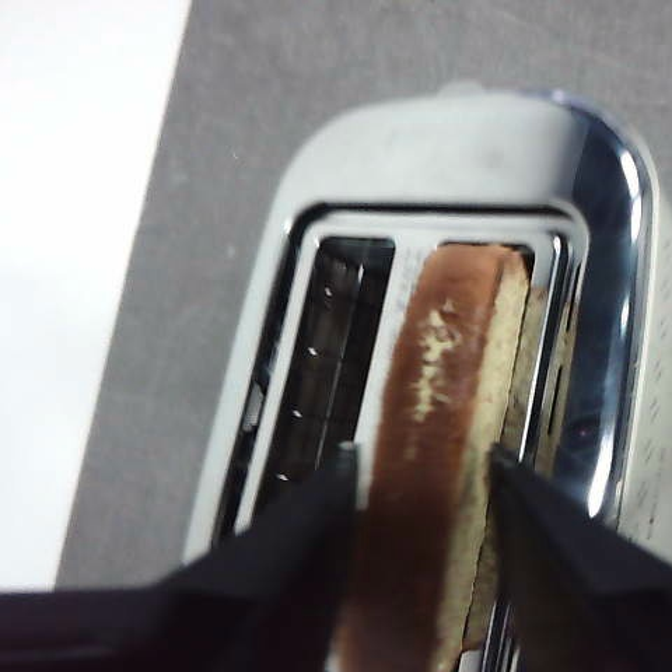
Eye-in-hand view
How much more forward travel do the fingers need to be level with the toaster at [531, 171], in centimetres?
10.1 centimetres
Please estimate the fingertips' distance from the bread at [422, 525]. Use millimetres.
22 millimetres
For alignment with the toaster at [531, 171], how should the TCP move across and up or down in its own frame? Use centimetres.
right: 3.5 centimetres; up: 4.9 centimetres
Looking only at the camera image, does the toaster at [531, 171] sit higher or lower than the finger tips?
higher
